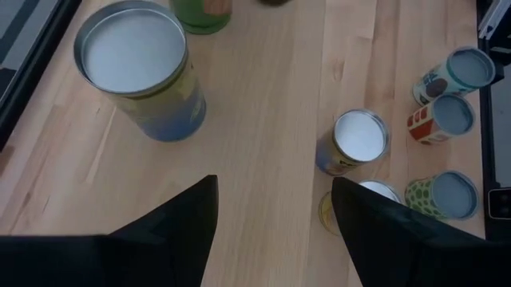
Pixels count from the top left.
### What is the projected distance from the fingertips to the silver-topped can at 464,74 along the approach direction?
27.7 cm.

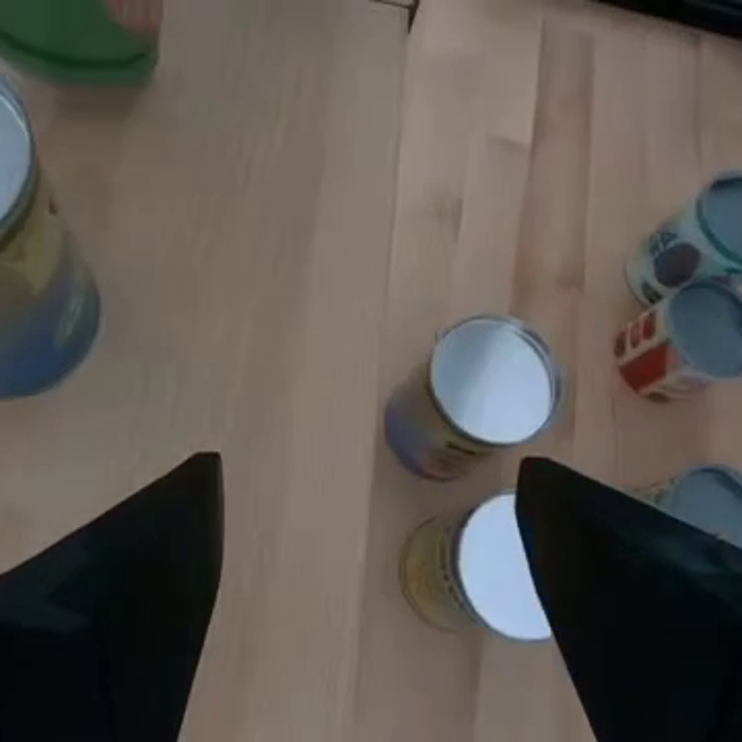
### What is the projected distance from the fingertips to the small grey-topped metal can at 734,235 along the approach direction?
30.3 cm.

